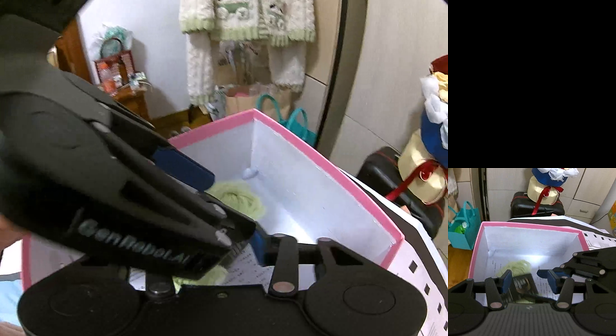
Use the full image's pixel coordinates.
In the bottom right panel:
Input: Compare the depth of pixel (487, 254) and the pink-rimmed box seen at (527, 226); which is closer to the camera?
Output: the pink-rimmed box seen at (527, 226)
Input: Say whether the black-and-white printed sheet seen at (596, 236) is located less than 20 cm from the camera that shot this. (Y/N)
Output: N
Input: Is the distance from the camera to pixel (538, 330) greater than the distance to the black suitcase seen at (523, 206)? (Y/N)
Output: N
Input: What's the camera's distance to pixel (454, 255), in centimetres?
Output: 92.2 cm
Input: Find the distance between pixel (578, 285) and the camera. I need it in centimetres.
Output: 9.3 cm
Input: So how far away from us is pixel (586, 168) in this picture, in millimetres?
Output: 612 mm
